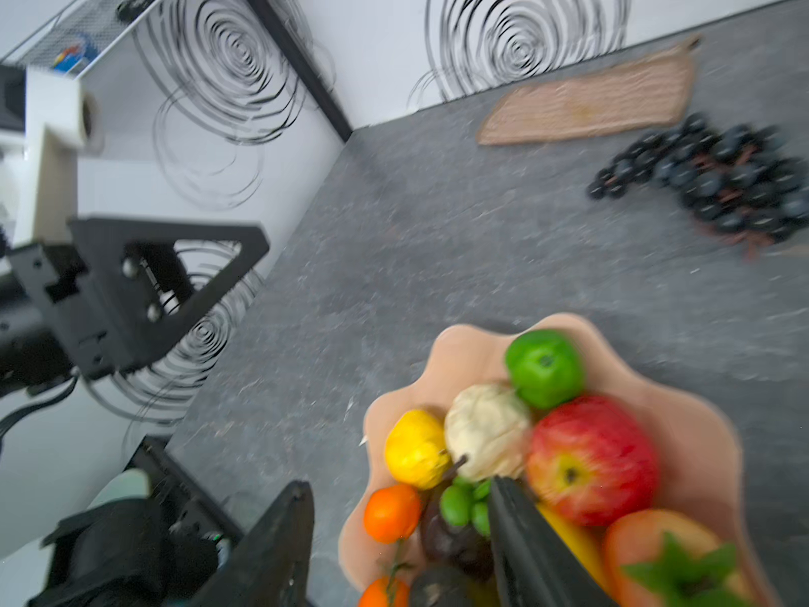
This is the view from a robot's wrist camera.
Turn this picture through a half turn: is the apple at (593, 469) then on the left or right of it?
Left.
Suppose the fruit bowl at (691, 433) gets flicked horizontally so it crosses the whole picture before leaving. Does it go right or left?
Left.
